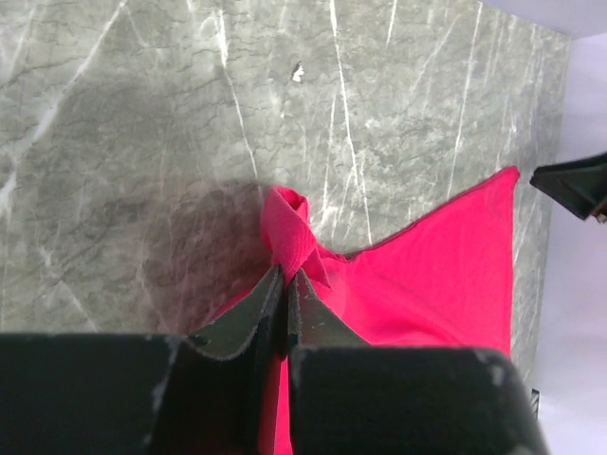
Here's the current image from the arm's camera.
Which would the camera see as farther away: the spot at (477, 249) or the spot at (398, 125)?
Looks like the spot at (477, 249).

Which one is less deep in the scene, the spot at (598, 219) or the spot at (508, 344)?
The nearer one is the spot at (598, 219).

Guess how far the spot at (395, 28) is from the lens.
Maybe 32.4 cm.

